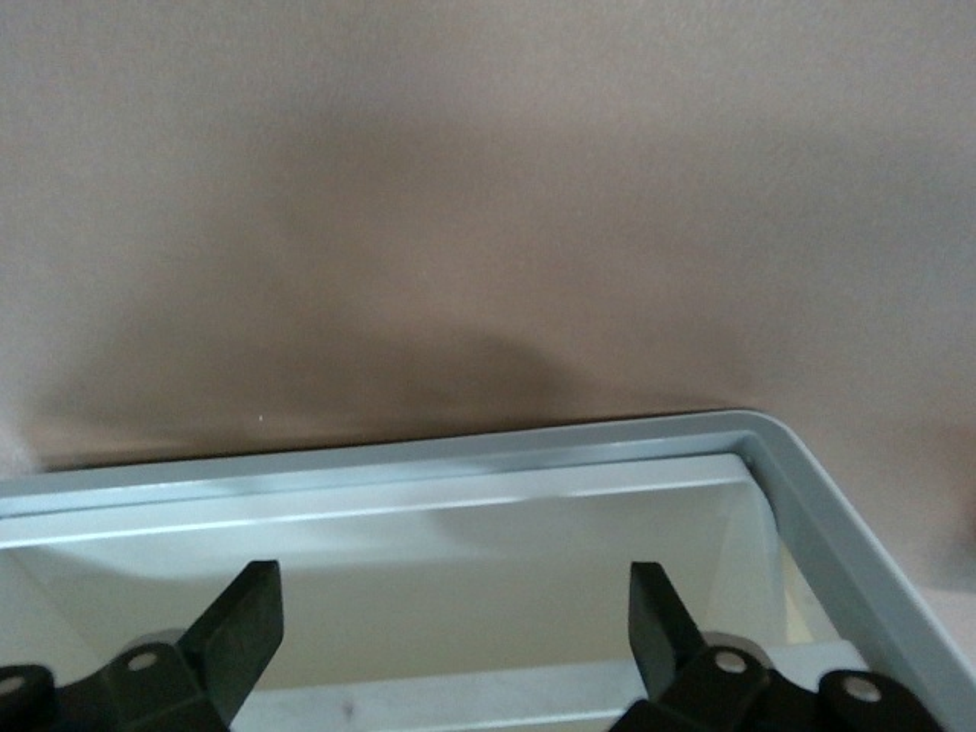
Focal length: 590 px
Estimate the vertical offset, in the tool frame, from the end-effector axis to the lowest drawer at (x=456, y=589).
down 2 cm
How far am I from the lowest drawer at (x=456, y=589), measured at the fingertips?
roughly 6 cm
